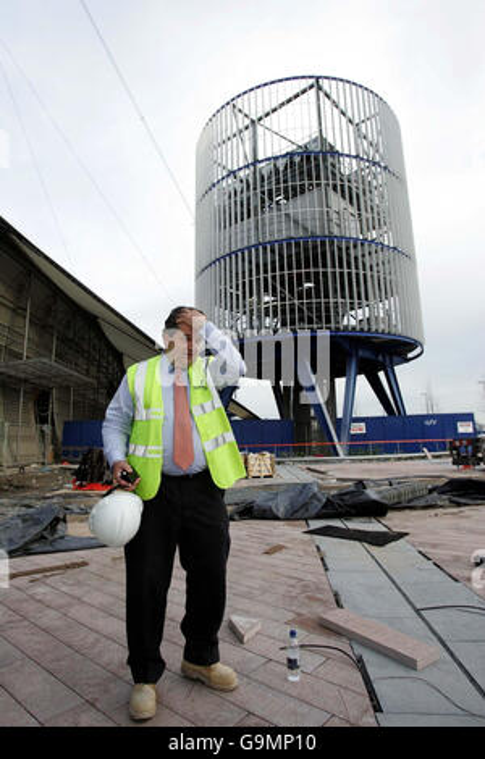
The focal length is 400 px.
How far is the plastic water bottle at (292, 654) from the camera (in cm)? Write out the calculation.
Opposite edges: (291, 628), (294, 681)
Real span: about 25.9 cm
Apparent span = sqrt((294 - 291)^2 + (681 - 628)^2) = 53 px
Depth = focal length * real span / apparent span = 400 * 25.9 / 53 = 195.5 cm
